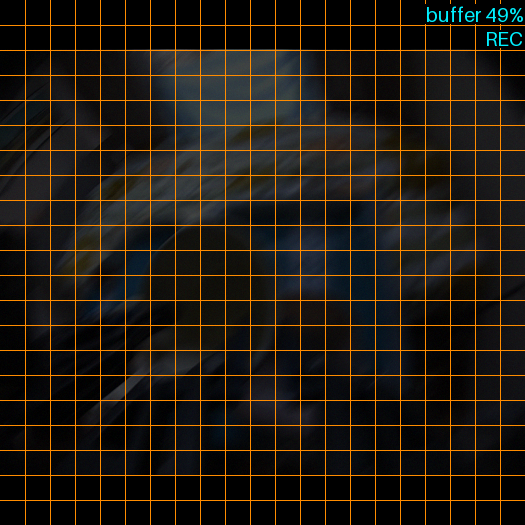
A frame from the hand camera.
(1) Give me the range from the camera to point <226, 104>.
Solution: 101.0 cm
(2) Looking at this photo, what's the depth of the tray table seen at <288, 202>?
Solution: 33.2 cm
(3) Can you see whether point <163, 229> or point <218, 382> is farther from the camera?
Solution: point <163, 229>
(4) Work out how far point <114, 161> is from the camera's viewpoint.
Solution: 106.6 cm
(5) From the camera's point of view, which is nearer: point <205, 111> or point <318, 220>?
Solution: point <318, 220>
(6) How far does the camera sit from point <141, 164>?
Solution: 103.5 cm
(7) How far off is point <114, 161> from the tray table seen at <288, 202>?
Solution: 159.5 cm
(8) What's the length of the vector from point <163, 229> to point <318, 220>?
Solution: 33.7 cm
